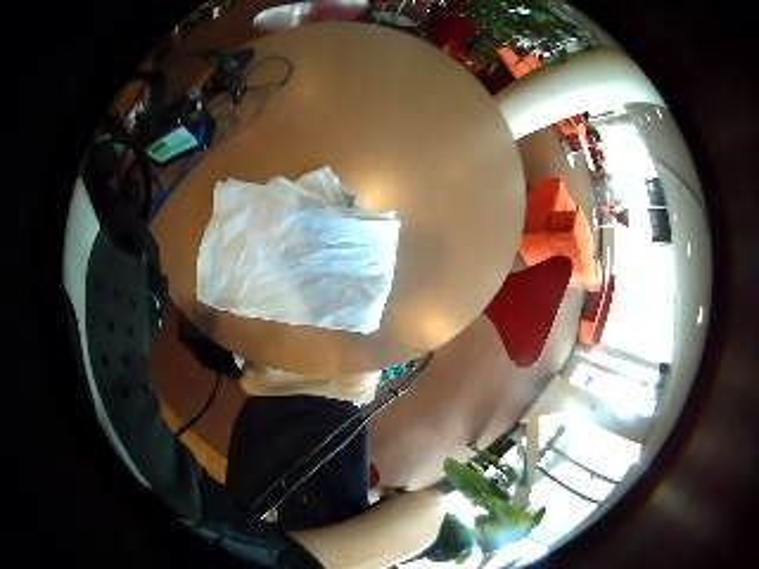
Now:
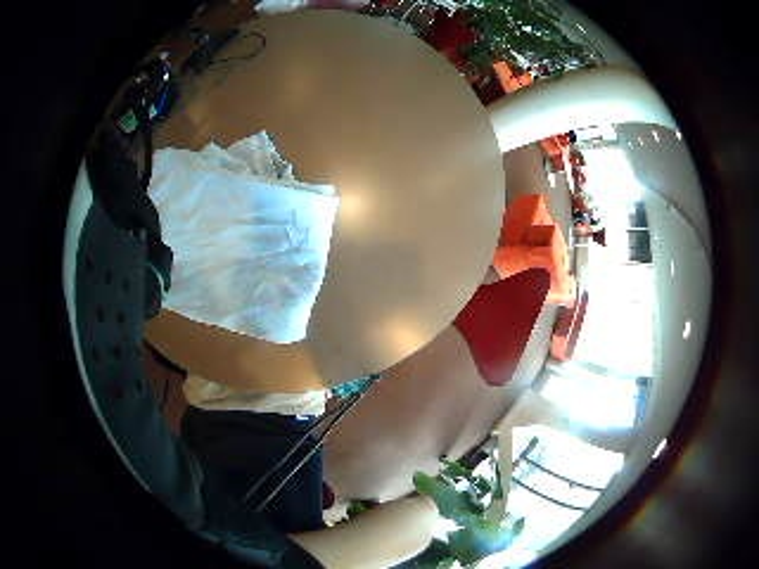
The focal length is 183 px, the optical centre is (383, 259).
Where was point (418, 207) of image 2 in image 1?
[454, 216]
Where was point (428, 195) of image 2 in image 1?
[460, 205]
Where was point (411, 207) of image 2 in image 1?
[448, 217]
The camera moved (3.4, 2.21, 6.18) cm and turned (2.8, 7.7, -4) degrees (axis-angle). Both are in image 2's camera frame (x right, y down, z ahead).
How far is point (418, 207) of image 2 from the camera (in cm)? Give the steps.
Same point in image 1: (454, 216)
Lens distortion: small
Corrected for the turn = (454, 216) rotated by (-2.8, -7.7, 4) degrees = (429, 231)
Shift in y = 231 - 207 = 24 px
Pixels from centre = 231 - 259 = -28 px
Depth = (focal length × move down - pixels from centre × move ahead) / shift = (183 × 2.21 - (-28) × 6.18) / 24 = (404.43 - (-173.04)) / 24 = 577.47 / 24 = 24.1 cm
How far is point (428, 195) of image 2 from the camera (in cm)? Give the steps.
Same point in image 1: (460, 205)
Lens distortion: small
Corrected for the turn = (460, 205) rotated by (-2.8, -7.7, 4) degrees = (435, 221)
Shift in y = 221 - 195 = 26 px
Pixels from centre = 221 - 259 = -38 px
Depth = (focal length × move down - pixels from centre × move ahead) / shift = (183 × 2.21 - (-38) × 6.18) / 26 = (404.43 - (-234.84)) / 26 = 639.27 / 26 = 24.6 cm
